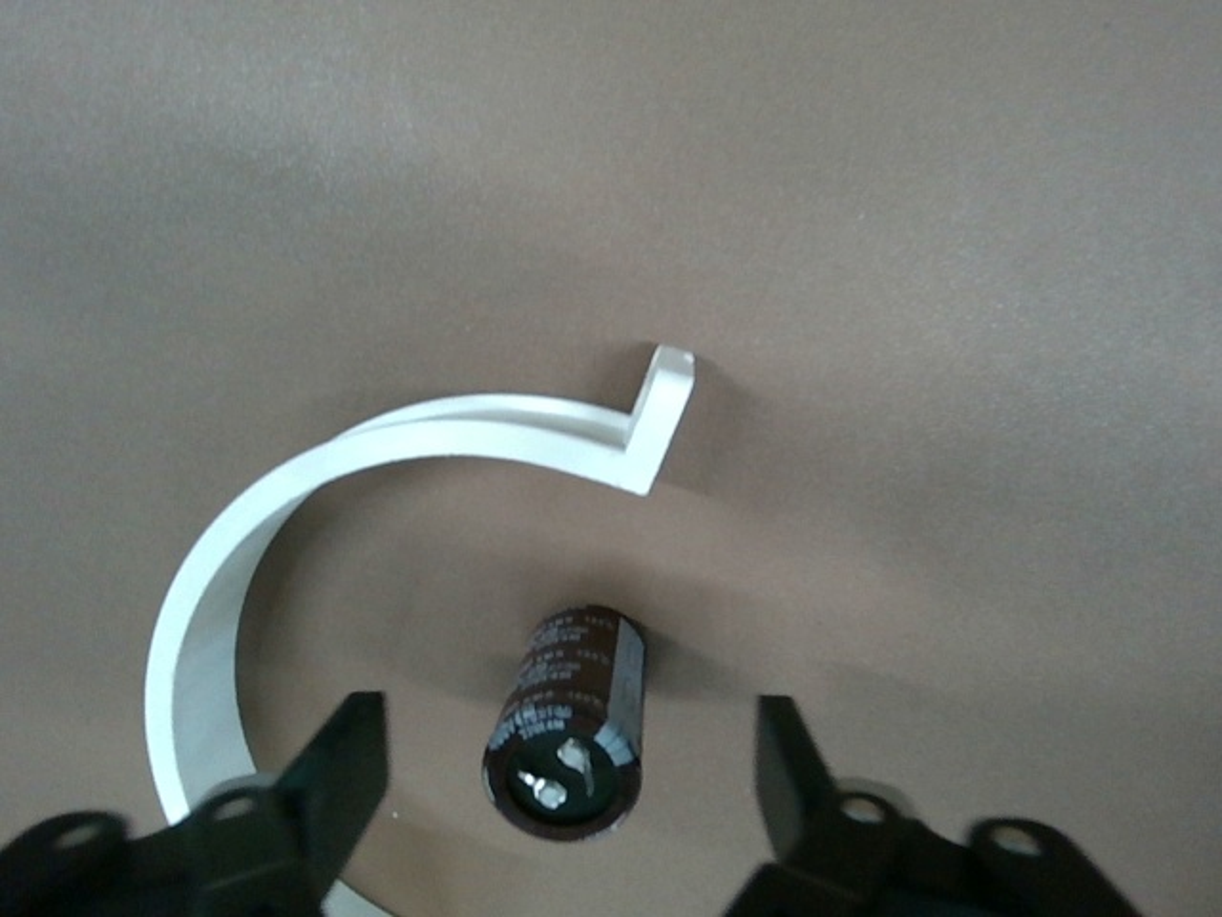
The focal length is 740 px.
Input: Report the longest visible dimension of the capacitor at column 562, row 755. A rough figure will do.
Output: Somewhere around 5 cm.
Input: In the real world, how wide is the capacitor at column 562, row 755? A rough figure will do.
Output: I'd say 3 cm.
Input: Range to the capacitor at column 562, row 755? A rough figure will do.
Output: Looks like 13 cm.
